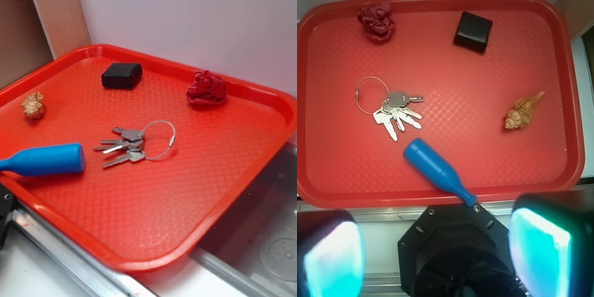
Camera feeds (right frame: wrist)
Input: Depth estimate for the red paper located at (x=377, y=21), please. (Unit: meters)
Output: Around 0.281 m
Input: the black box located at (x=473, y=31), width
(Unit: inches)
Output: Around 1.8 in
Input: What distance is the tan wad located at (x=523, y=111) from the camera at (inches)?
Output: Around 10.4 in
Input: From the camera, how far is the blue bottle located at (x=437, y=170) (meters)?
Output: Around 0.260 m
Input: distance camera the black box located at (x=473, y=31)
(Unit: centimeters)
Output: Around 28.8 cm
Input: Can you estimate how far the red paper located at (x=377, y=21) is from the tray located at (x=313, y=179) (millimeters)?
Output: Around 246 mm
